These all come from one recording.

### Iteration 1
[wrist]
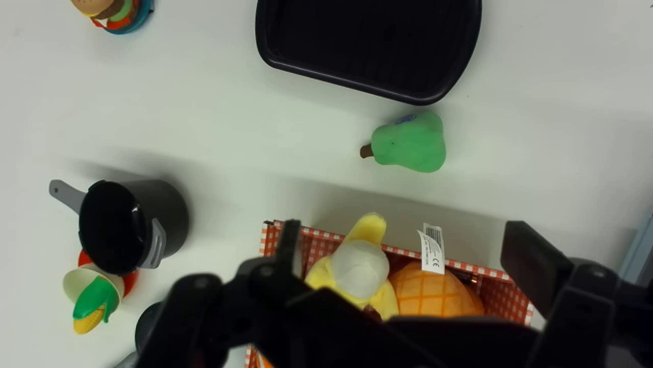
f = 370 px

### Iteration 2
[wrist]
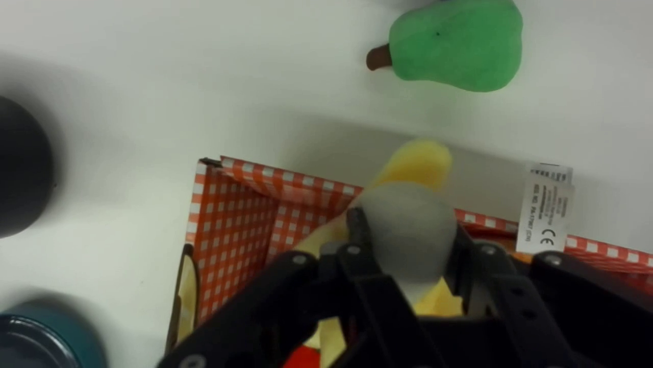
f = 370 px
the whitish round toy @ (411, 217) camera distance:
15.6 cm.
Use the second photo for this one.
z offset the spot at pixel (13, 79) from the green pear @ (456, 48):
5.5 cm.
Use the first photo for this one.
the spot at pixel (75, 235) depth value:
56.5 cm.
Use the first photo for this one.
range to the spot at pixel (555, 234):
41.5 cm.
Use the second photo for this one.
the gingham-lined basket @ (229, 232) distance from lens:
22.9 cm.
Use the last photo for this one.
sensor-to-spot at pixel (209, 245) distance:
21.2 cm.
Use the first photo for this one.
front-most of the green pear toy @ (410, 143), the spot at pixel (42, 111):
The green pear toy @ (410, 143).
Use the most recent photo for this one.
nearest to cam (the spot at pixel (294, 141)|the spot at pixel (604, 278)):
The spot at pixel (604, 278).
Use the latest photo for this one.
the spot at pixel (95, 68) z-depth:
28.3 cm.
